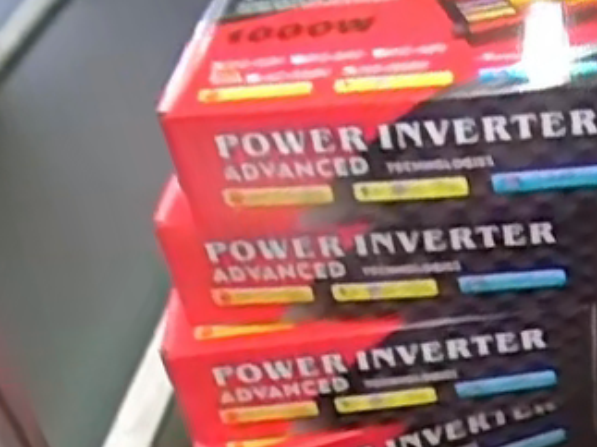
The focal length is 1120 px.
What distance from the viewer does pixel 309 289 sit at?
68.2 centimetres

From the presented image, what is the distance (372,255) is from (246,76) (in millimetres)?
125

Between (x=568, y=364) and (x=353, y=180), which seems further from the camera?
(x=568, y=364)

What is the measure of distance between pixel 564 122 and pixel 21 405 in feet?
1.445

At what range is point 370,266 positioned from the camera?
0.663 m

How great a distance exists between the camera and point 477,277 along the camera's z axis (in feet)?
2.138

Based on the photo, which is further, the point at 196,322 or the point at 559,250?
the point at 196,322

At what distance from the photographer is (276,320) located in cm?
69.8

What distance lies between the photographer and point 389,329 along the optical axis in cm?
67.9

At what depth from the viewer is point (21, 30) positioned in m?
1.777

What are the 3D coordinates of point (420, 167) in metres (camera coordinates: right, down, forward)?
(0.065, -0.030, 0.602)

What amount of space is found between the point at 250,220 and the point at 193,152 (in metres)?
0.051

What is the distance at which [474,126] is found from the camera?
1.918 ft

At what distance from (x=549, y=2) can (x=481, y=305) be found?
18.2 cm

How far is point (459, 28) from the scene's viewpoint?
623 millimetres

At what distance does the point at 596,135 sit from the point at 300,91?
0.533ft

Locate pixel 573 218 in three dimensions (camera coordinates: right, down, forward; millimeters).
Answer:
(153, -3, 615)

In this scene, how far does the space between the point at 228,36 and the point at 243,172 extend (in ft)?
0.321

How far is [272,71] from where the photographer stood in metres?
0.641

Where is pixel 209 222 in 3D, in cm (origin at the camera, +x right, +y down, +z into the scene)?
(-5.1, 0.0, 67.9)

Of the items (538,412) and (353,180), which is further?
(538,412)
